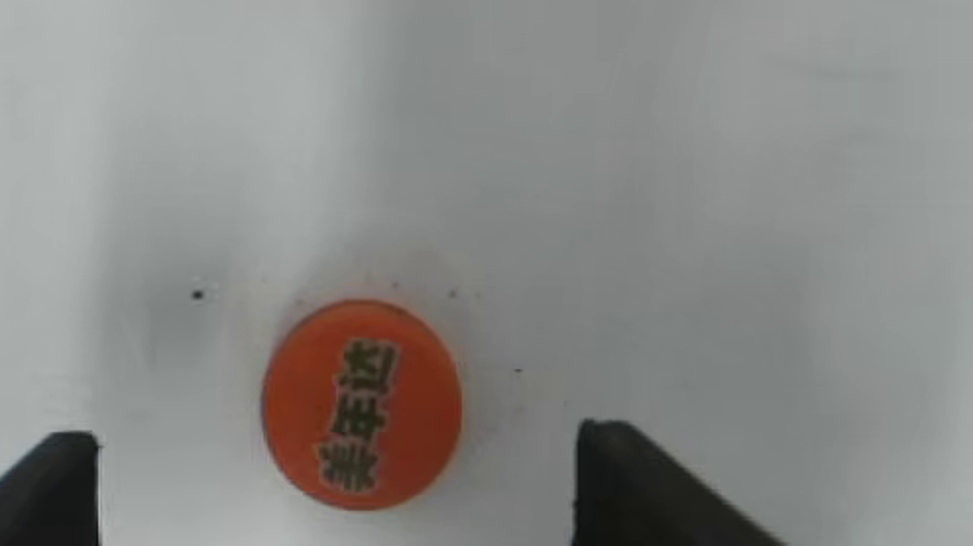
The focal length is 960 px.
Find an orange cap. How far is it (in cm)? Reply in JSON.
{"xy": [364, 391], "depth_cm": 12.7}
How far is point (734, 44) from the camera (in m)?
0.137
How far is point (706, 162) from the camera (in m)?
0.139
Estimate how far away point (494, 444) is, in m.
0.146
